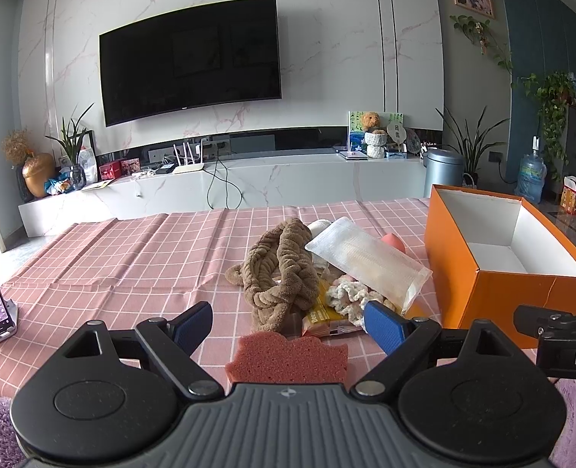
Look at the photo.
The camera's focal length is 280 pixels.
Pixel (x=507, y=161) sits 5.9 ft from the camera.
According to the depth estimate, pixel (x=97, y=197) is 5.3 ft from the camera.
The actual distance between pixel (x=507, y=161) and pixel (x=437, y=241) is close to 7.3 ft.
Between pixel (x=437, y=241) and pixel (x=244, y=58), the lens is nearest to pixel (x=437, y=241).
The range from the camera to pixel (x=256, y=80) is 4.9 ft.
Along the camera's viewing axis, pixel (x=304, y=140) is 5.9 ft out.
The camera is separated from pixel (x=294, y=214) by 2.2 ft.
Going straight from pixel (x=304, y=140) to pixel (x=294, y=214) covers 4.1 ft.
